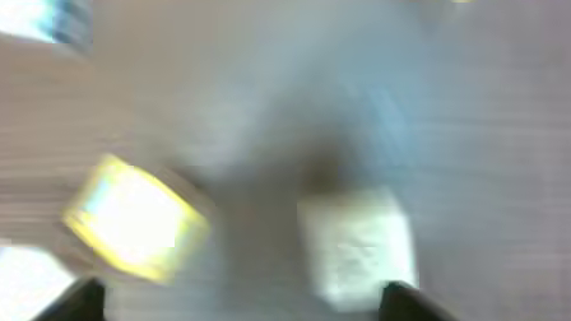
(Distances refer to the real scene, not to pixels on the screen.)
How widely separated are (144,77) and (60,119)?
0.04 metres

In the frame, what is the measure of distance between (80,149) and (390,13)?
0.14 m

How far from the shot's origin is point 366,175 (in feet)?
0.55

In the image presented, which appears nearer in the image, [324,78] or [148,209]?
[148,209]

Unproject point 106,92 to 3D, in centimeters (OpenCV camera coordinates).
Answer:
(-7.9, -3.0, 17.6)

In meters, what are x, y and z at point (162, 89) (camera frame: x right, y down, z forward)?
(-0.053, -0.031, 0.174)

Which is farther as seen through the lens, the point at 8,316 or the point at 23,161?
the point at 23,161

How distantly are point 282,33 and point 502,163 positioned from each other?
99 mm

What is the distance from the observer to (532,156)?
0.16m

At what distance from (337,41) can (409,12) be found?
30 mm

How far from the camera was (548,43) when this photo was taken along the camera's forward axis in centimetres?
16.1

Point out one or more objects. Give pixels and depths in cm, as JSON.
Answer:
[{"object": "yellow cube", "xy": [135, 217], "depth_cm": 14.1}, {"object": "cream cube", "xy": [356, 245], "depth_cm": 13.7}]

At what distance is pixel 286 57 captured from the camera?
170 mm

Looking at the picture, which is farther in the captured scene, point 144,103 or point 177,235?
point 144,103

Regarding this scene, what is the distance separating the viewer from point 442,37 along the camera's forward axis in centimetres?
16.4

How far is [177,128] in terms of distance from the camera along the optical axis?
0.17 meters

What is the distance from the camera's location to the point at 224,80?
0.17 meters

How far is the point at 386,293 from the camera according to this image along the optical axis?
89mm
